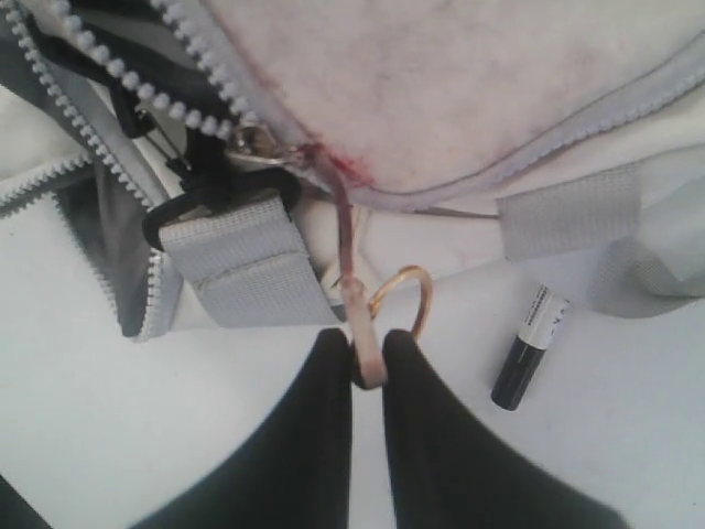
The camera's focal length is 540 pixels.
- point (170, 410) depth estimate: 0.276 meters
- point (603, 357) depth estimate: 0.264 meters
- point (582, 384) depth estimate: 0.267 meters
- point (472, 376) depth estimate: 0.268 meters
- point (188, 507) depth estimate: 0.061 meters
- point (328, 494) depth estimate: 0.063 meters
